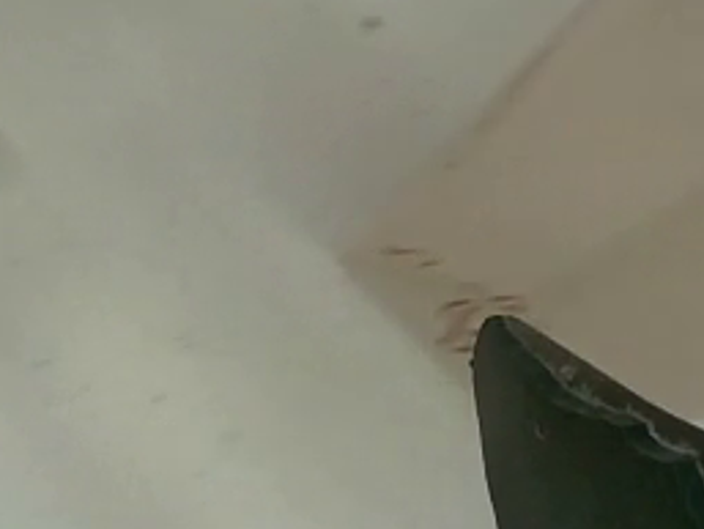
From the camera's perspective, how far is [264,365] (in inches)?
16.41

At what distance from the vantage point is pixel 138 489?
39.7 cm

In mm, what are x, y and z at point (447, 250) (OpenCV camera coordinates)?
(31, -5, 360)

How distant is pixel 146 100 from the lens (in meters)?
0.427

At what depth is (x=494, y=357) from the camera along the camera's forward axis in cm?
14.9

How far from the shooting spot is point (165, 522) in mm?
397

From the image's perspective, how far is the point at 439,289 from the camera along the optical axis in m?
0.387

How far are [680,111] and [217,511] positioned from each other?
0.802ft

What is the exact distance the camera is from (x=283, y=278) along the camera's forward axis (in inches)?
16.75

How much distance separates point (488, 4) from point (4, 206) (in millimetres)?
224

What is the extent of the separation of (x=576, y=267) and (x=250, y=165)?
0.547 feet

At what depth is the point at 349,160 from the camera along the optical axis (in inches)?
17.38

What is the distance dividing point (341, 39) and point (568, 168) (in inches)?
7.91

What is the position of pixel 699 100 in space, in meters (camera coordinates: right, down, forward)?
(0.069, -0.033, 0.221)

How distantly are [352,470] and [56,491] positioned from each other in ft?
0.367

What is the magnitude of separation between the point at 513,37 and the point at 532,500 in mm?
368

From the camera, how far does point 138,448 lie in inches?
15.74

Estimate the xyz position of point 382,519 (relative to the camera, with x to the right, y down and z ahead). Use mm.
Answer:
(11, 97, 415)
